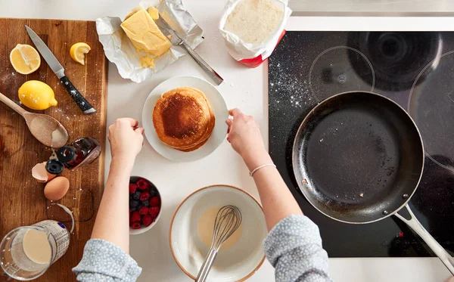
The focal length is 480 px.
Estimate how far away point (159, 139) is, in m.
1.039
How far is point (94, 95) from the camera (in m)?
1.029
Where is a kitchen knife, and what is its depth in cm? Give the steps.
Location: (60, 72)
Edge pixels: (26, 26), (89, 113)
Size in the image = √((89 − 26)² + (113 − 26)²) = 107 px
True size ≈ 22.9 cm
Depth = focal length × true size ÷ size in the image = 480 × 22.9 ÷ 107 = 102.7 cm
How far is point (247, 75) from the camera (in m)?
1.065
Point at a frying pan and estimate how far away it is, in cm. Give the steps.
Location: (361, 161)
Edge pixels: (315, 106), (453, 274)
Size in the image = √((453 − 315)² + (274 − 106)²) = 217 px
True size ≈ 47.8 cm
Depth = focal length × true size ÷ size in the image = 480 × 47.8 ÷ 217 = 105.7 cm
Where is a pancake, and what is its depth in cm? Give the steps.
Location: (183, 119)
Edge pixels: (173, 89), (194, 150)
Size in the image = √((194 − 173)² + (150 − 89)²) = 65 px
True size ≈ 13.4 cm
Depth = focal length × true size ÷ size in the image = 480 × 13.4 ÷ 65 = 99.0 cm
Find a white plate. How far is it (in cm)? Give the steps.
Location: (216, 110)
Edge pixels: (145, 134), (225, 103)
Size in the image = √((225 − 145)² + (134 − 103)²) = 86 px
True size ≈ 18.4 cm
Depth = focal length × true size ÷ size in the image = 480 × 18.4 ÷ 86 = 102.7 cm
